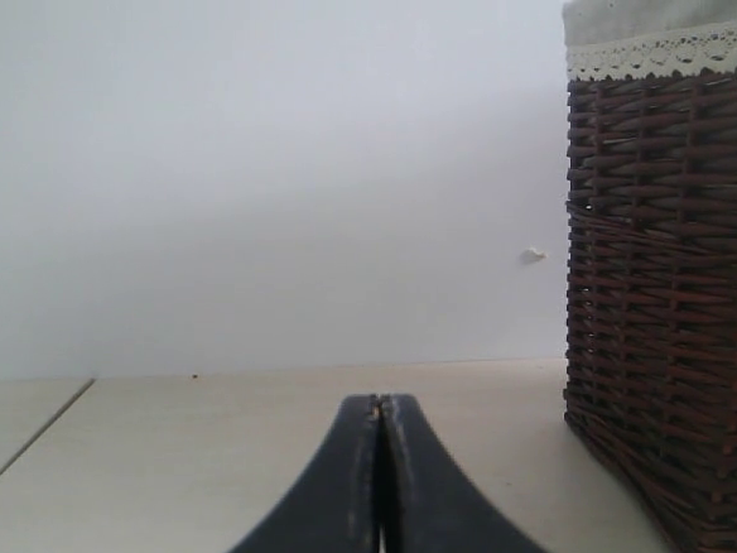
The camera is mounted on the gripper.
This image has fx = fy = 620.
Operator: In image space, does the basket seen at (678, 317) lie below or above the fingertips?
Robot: above
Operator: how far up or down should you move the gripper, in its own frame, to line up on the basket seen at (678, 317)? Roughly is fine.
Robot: down: 0.08 m
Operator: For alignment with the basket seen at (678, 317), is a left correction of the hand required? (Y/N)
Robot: N
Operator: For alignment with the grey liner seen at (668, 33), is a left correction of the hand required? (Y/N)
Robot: N
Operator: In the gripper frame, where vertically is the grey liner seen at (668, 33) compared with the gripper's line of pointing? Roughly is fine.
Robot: up: 0.08 m
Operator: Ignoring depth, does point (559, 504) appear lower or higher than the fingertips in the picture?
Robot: lower
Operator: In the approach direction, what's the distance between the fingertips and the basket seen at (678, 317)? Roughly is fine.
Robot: 0.24 m
